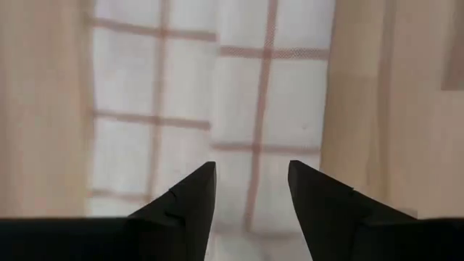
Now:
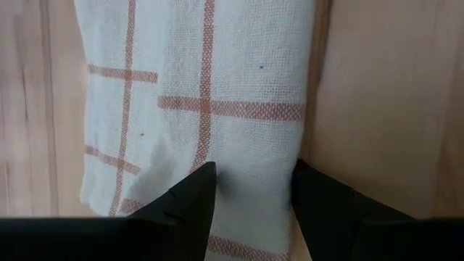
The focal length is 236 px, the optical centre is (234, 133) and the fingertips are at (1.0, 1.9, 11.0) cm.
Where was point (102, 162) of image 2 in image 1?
[117, 202]
